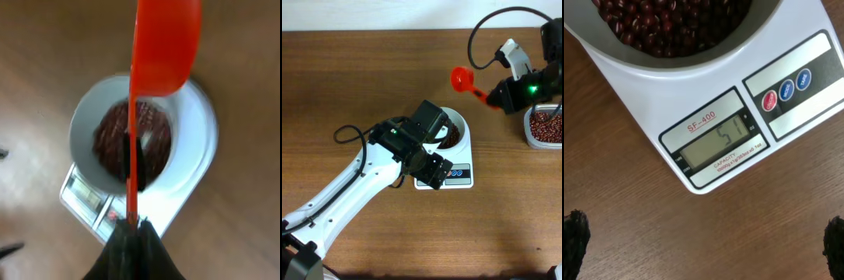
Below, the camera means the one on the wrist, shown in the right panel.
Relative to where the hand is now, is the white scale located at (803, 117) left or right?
Right

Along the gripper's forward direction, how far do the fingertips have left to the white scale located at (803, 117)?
11.1 centimetres

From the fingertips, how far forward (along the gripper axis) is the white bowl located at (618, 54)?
6.2 centimetres

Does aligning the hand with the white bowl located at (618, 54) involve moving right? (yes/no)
No

